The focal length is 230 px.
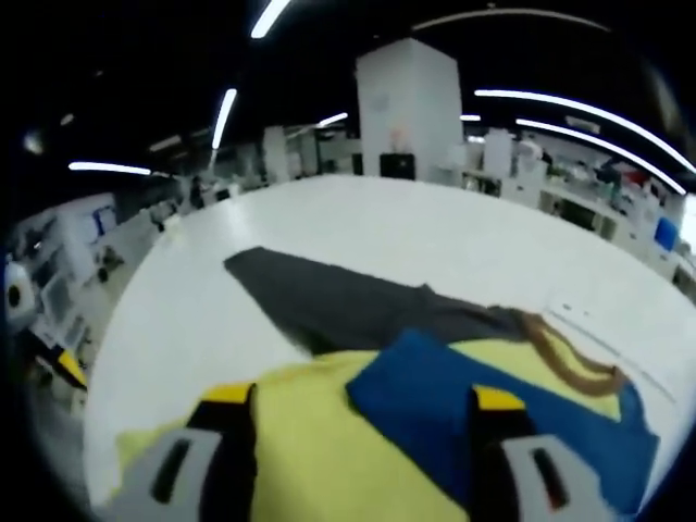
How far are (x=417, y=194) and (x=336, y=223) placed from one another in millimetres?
410

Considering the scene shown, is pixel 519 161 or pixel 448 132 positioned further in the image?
pixel 448 132

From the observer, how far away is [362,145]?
273.3 cm

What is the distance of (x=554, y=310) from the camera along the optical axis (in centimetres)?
20.5

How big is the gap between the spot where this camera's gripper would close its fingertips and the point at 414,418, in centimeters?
4.4

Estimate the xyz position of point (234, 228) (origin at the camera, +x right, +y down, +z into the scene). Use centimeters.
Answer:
(-35.4, -14.9, 56.9)

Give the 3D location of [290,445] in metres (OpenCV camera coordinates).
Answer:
(-0.045, 0.108, 0.118)

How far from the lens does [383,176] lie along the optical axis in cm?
240.4

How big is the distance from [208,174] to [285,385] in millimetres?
5434

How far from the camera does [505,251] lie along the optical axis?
34.3 cm

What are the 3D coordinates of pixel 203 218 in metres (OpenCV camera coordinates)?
(-0.687, -0.280, 0.817)

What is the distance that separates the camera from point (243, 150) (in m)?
4.002

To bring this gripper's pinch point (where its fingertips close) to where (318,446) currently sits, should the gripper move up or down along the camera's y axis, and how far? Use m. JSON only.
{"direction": "down", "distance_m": 0.051}

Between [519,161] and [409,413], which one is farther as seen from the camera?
[519,161]

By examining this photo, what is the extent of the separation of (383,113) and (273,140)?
10.595 ft

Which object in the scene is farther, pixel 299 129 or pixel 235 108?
pixel 299 129

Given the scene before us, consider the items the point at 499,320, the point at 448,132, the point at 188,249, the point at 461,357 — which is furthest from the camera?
the point at 448,132

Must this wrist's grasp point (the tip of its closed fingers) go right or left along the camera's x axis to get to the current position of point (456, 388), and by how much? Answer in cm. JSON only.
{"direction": "right", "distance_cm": 6.0}

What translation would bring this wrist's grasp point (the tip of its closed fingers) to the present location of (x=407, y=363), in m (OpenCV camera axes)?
(0.027, 0.010, 0.041)

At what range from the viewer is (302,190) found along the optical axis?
1.003 m

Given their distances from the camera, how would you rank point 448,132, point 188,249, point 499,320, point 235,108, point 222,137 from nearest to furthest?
point 499,320, point 188,249, point 448,132, point 235,108, point 222,137

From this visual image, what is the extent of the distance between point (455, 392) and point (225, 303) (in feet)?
0.917

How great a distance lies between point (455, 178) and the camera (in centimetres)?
246.4

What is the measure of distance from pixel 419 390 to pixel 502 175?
228.7 cm

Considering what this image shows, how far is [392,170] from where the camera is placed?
2289 mm

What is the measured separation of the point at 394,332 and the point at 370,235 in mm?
259

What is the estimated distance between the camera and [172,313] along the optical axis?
24.9 centimetres
